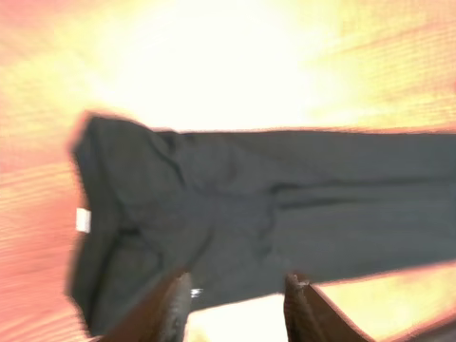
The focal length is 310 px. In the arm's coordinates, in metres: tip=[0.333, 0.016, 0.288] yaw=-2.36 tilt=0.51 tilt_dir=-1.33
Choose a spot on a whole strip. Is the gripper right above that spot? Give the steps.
Whole strip: pixel (284, 209)
Going straight down, the gripper lands at: (170, 193)
Error right in the image ≈ 0.150 m
Error up in the image ≈ -0.023 m
Image right, in the arm's axes = (cos(yaw), sin(yaw)) = (cos(-2.36), sin(-2.36)) = (-0.710, -0.704)
Image up, in the arm's axes = (-sin(yaw), cos(yaw)) = (0.704, -0.710)
Move = error right · image right + error up · image up = 0.150 · (-0.710, -0.704) + (-0.023) · (0.704, -0.710) = (-0.123, -0.089) m
Goal = tip + move = (0.333, 0.016) + (-0.123, -0.089) = (0.210, -0.073) m
Distance to move = √((-0.123)² + (-0.089)²) = 0.152 m
Lined up (within 0.02 m)? 0.152 ≥ 0.02, so no
